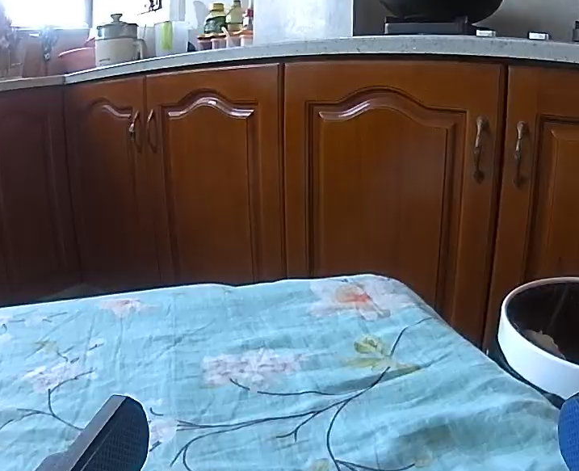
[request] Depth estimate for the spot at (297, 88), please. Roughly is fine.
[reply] 100 cm
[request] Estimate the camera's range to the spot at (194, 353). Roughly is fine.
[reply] 40 cm
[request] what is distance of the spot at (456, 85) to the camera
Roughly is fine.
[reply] 81 cm
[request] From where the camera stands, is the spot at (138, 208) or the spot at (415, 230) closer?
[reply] the spot at (415, 230)
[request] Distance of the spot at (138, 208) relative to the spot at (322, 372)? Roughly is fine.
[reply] 114 cm
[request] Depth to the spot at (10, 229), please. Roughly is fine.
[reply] 144 cm
